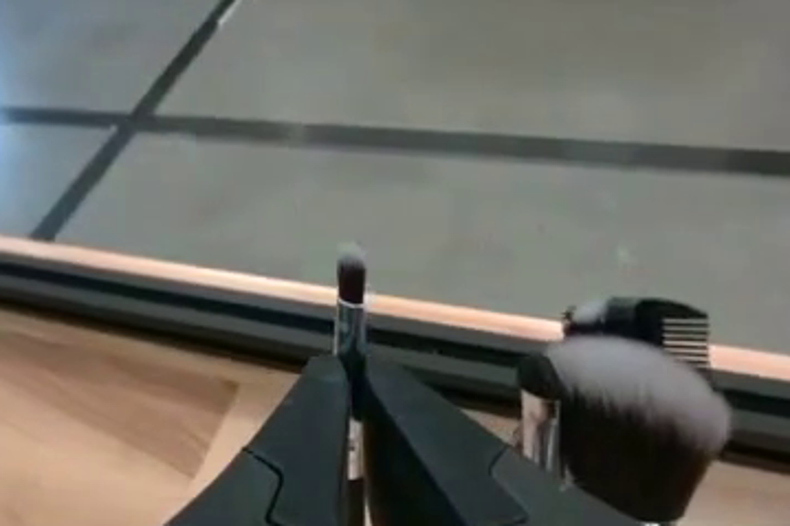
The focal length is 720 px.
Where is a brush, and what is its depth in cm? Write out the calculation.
Position in the image: (645, 417)
Endpoints: (546, 376), (706, 467)
Apparent size = sqrt((706 - 546)^2 + (467 - 376)^2) = 184 px
True size: about 2.6 cm
Distance = focal length * true size / apparent size = 720 * 2.6 / 184 = 10.2 cm
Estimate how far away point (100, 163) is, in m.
1.836
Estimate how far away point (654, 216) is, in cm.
135.5
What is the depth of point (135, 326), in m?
0.290
